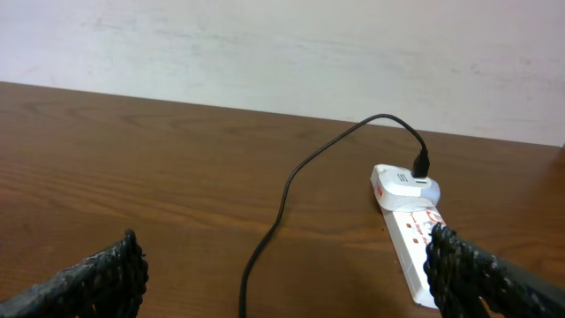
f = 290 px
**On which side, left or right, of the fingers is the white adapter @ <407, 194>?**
right

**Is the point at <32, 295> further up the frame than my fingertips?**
no

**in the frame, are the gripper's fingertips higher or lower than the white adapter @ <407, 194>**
lower

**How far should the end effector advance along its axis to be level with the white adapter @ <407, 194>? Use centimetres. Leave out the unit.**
20.9

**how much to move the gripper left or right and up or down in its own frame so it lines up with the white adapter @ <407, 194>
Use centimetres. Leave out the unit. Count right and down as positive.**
(14.4, 10.3)

